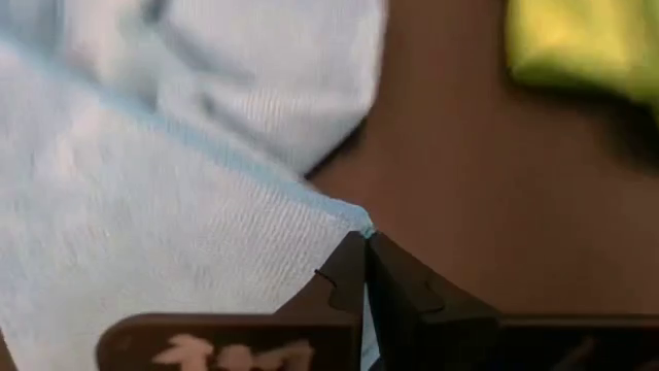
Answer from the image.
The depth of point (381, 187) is 0.143 meters.
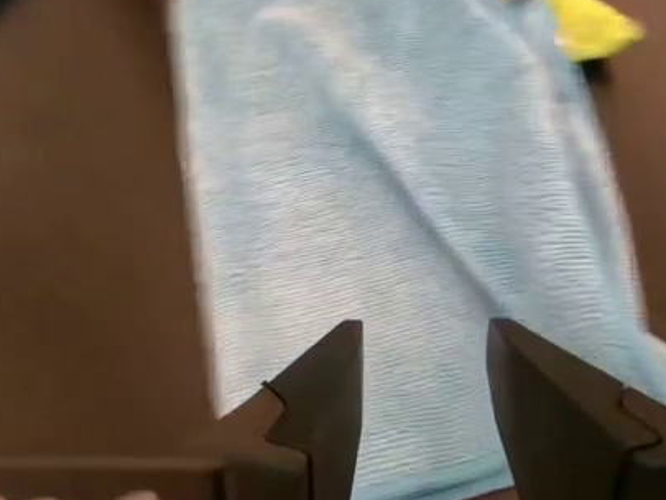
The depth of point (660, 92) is 0.262 meters.
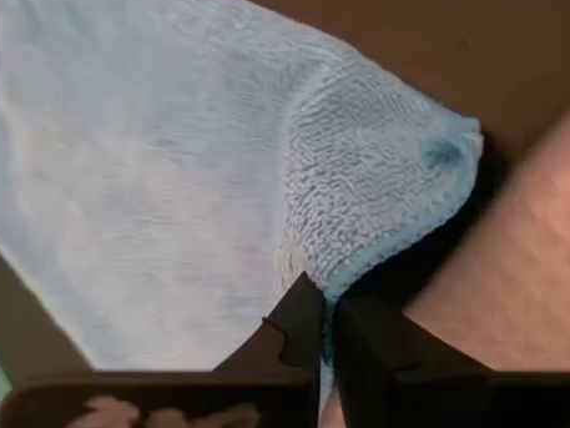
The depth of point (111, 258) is 0.205 meters.
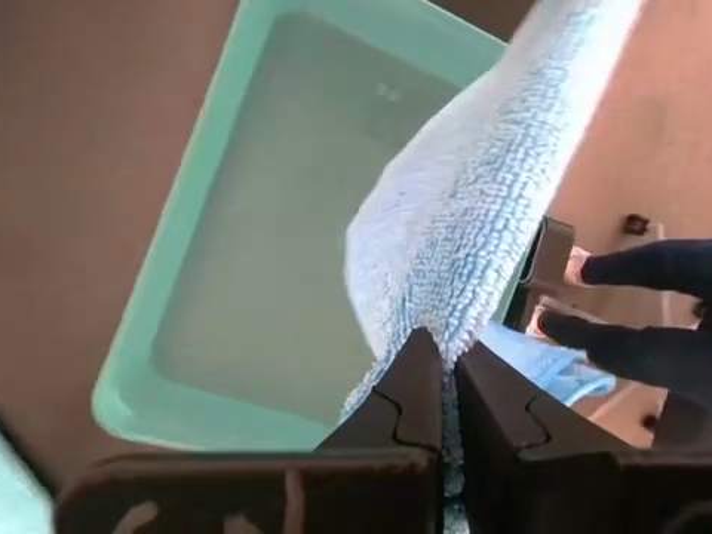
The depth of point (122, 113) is 0.284 meters.
